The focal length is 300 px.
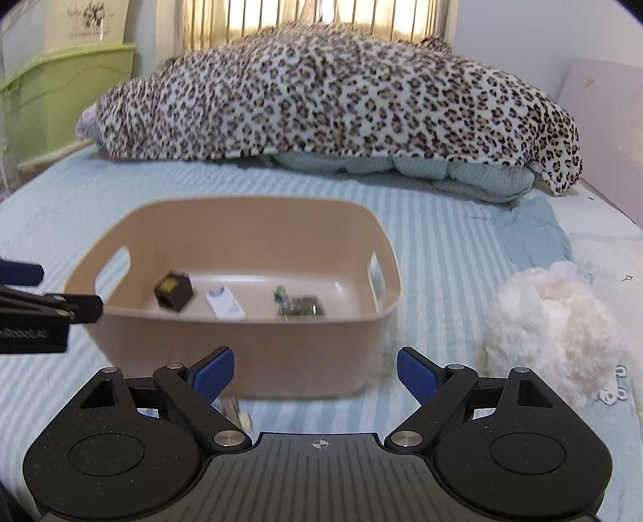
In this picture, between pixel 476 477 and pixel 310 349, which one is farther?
pixel 310 349

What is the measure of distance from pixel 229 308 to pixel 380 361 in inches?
6.96

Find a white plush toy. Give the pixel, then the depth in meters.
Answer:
(555,329), 0.214 meters

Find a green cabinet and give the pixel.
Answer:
(56, 96)

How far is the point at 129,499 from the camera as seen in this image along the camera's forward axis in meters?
0.033

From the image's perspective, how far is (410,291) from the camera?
0.383 metres

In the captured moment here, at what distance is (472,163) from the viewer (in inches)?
23.06

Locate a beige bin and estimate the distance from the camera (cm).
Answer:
[249,345], 19.7 cm

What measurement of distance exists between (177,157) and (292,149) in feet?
1.092

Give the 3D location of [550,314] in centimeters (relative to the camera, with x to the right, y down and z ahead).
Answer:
(21.6, 3.0, 22.1)

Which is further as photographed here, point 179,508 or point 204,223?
point 204,223

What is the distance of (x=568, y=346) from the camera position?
0.199m

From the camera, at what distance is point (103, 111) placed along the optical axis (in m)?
0.656

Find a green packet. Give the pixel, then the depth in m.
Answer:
(302, 307), 0.321 m

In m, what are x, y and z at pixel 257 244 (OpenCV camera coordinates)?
(-0.079, -0.047, 0.366)

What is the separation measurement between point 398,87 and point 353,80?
98 mm

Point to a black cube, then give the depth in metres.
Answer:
(173, 290), 0.325 metres

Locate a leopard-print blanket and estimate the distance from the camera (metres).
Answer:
(334, 105), 0.569 metres

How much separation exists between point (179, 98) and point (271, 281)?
2.116 ft

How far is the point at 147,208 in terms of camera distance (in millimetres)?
318

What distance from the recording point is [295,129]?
0.617 metres

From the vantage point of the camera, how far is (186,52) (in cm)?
121.0

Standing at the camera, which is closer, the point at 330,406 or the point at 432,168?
the point at 330,406
